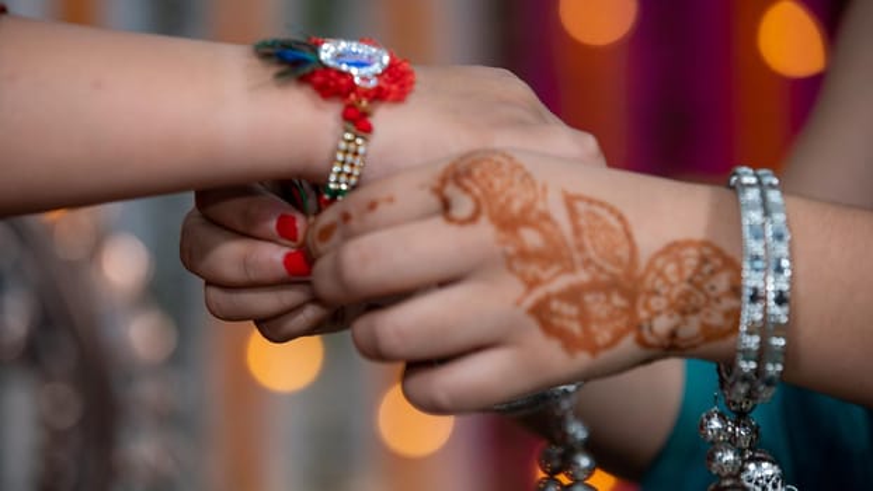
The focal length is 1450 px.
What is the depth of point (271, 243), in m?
0.415
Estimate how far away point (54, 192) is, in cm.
39.2
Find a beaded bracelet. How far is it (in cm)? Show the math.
Pixel: (345, 84)
Endpoints: (320, 38), (360, 177)
Size in the image = sqrt((360 - 320)^2 + (177 - 38)^2) = 145 px
Actual size ≈ 4.0 cm
Distance from the camera = focal length * actual size / size in the image = 1450 * 4.0 / 145 = 40.0 cm
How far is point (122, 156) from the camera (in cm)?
38.8
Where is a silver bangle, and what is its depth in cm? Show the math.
Pixel: (752, 296)
Endpoints: (741, 411), (752, 173)
Size in the image = sqrt((752 - 741)^2 + (411 - 173)^2) = 238 px
Actual size ≈ 6.4 cm
Distance from the camera = focal length * actual size / size in the image = 1450 * 6.4 / 238 = 39.0 cm
